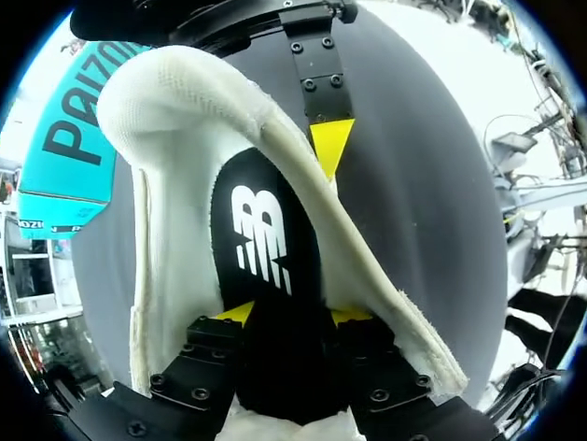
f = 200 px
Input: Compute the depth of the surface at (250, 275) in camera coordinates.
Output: 0.115 metres
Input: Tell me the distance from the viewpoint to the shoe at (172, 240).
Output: 0.117 metres
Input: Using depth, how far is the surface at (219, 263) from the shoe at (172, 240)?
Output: 0.039 metres
